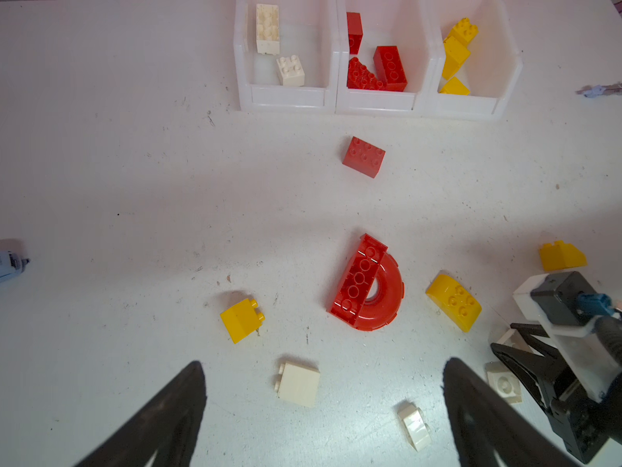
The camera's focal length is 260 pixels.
<question>If a scanner moves across this frame right to left, which of the small white block at x=418, y=435 or the white lego at x=297, y=386 gets scanned earlier?</question>
<answer>the small white block</answer>
<question>Splitting the photo into two halves along a vertical line through the gripper, is the small white block at x=418, y=435 found in the left or right part?</question>
<answer>right</answer>
<question>Counting items across the picture from one side, which side, right or left, should you count from for the white lego at x=297, y=386 to be counted after the yellow lego at x=447, y=294?</question>
<answer>right</answer>
<question>Which of the white lego at x=297, y=386 or the yellow lego at x=447, y=294 sits with a smaller gap to the image's upper border?</question>
<answer>the yellow lego</answer>
